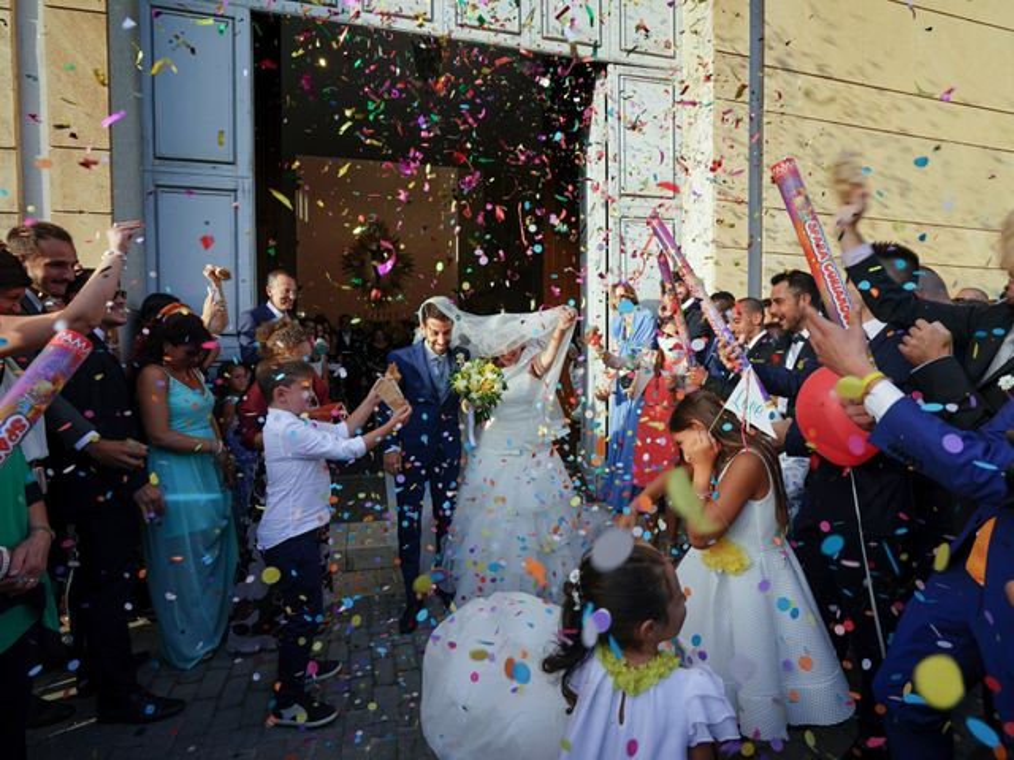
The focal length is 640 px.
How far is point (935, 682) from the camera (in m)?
1.904
